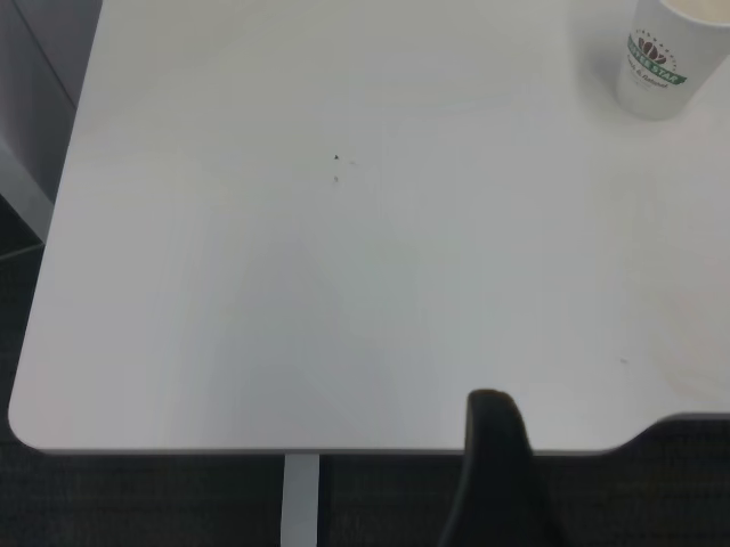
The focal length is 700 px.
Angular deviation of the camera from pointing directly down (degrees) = 26
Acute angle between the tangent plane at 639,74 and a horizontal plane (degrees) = 89
